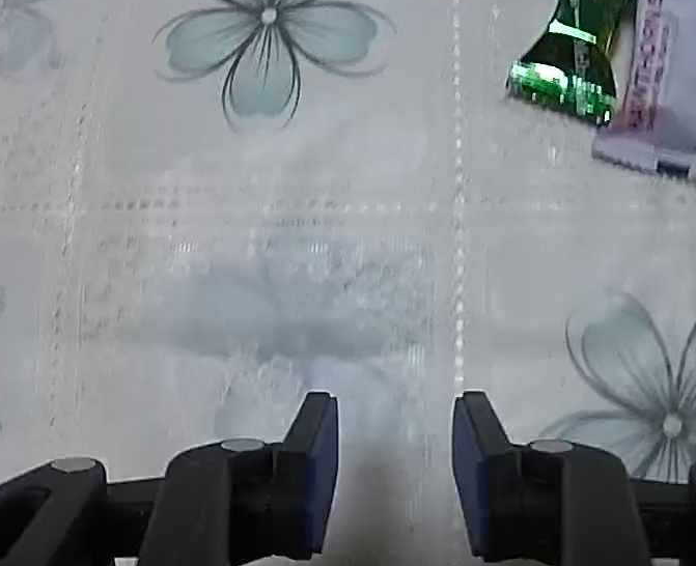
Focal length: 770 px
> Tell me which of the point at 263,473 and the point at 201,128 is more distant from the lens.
point at 201,128
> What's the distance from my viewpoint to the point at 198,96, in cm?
24.7
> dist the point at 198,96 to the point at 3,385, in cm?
11.6
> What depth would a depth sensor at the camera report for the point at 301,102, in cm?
24.0
